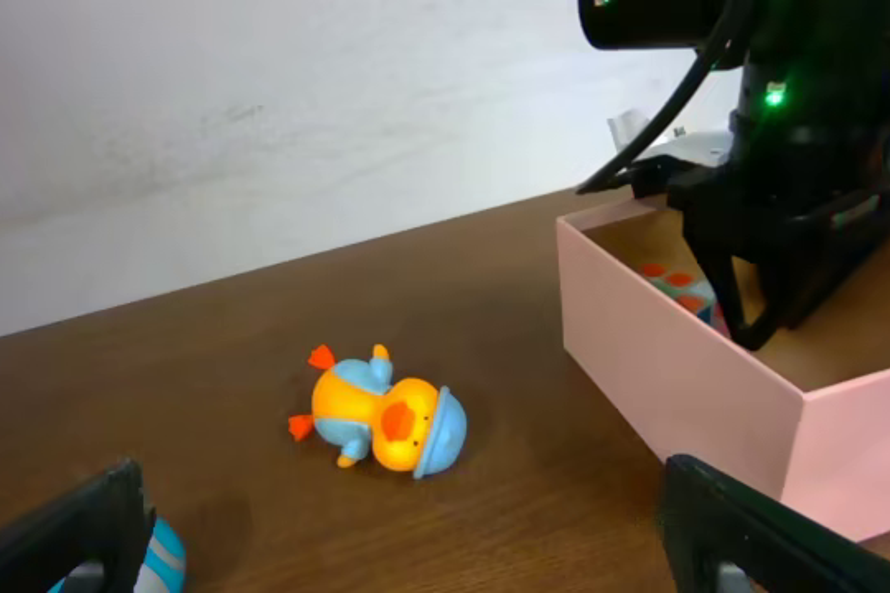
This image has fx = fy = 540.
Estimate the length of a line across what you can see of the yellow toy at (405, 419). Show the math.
True size: about 9.6 cm
Endpoints: (313, 391), (464, 438)
Size in pixels = sqrt((464 - 313)^2 + (438 - 391)^2) = 158 px
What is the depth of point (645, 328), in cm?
26.2
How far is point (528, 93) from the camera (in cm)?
58.4
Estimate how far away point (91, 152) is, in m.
0.53
